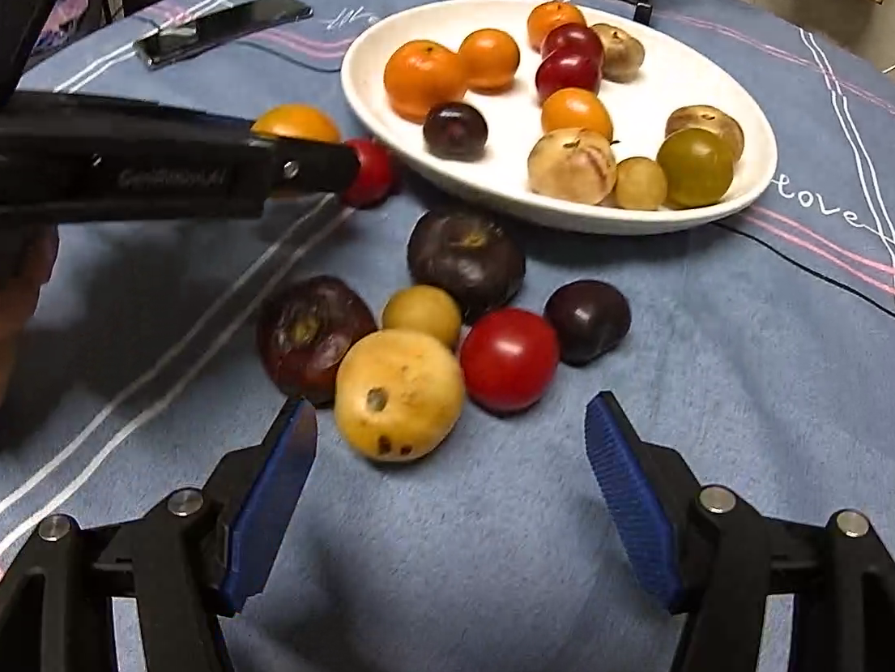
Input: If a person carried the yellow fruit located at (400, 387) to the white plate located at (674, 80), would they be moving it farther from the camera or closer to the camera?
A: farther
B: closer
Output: A
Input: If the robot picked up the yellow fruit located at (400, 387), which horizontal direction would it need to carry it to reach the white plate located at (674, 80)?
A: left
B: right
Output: B
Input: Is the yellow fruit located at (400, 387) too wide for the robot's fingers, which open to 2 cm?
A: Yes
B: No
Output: A
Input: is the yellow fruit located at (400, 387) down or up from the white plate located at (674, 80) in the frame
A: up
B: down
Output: B
